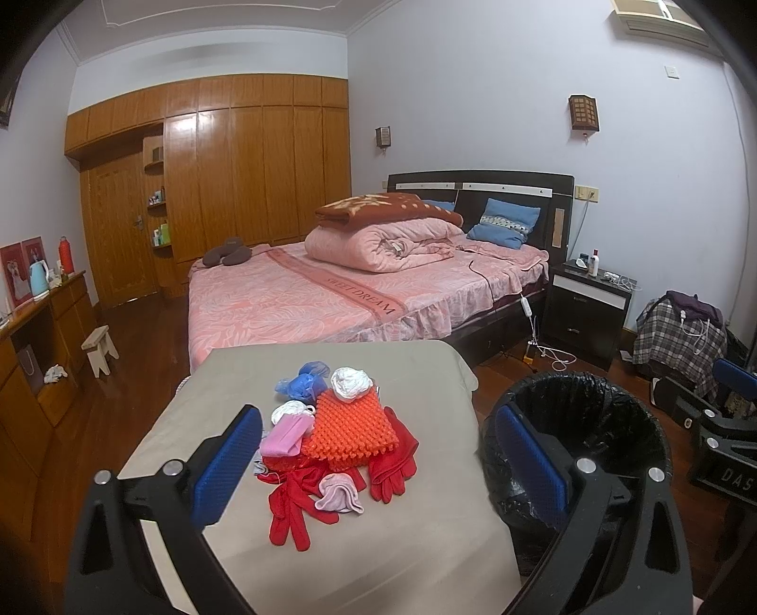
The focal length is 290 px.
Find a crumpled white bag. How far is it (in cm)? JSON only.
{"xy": [351, 384], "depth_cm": 37.0}
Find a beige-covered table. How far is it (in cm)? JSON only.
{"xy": [369, 544], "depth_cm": 24.6}
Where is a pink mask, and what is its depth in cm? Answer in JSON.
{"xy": [284, 438], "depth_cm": 30.3}
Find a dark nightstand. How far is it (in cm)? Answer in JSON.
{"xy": [587, 308], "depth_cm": 126.2}
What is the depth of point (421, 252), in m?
1.44
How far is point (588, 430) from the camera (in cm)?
42.0
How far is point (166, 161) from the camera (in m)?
2.09
